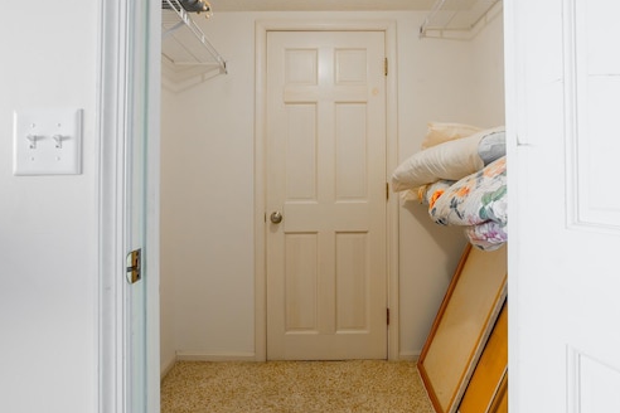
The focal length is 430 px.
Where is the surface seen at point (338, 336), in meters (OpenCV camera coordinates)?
(0.19, 0.83, 2.74)

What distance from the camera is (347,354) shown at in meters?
2.72

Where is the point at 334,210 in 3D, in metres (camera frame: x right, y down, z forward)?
(0.16, 0.03, 2.74)

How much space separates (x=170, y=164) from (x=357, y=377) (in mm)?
1680

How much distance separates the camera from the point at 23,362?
773 millimetres

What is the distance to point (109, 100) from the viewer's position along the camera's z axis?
0.76 metres

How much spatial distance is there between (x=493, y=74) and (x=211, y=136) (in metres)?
1.71

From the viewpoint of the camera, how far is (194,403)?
2.19 metres

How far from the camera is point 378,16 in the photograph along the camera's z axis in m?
2.72

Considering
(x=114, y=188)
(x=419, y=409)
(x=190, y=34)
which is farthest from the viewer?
(x=190, y=34)

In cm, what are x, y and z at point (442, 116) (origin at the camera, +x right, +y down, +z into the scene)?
(84, -57, 268)

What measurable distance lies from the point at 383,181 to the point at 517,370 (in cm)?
204

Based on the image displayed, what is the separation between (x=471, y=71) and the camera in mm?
2644

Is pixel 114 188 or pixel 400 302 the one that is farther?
pixel 400 302

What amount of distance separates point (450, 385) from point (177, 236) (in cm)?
183

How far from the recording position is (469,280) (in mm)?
2269

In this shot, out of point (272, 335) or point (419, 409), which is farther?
point (272, 335)

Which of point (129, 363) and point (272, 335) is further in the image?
point (272, 335)

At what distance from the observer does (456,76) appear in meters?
2.67

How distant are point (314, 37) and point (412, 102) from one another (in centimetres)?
74

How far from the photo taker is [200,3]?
191cm

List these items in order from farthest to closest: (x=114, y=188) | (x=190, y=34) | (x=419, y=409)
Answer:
(x=190, y=34) → (x=419, y=409) → (x=114, y=188)

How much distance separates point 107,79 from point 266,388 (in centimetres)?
198
